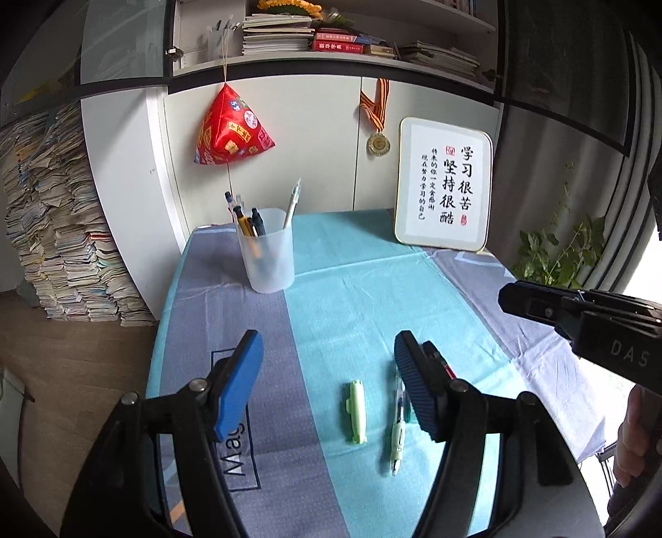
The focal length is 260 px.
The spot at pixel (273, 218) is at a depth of 33 cm.
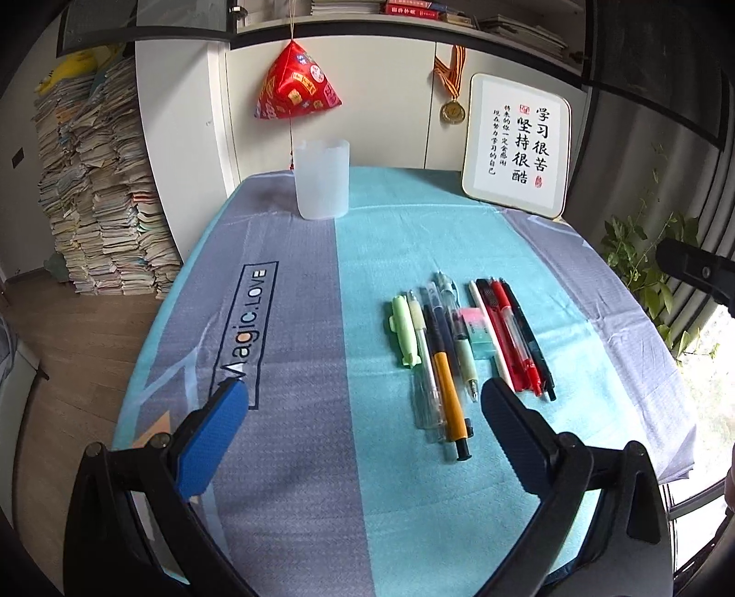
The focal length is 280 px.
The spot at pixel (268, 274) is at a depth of 27 cm.
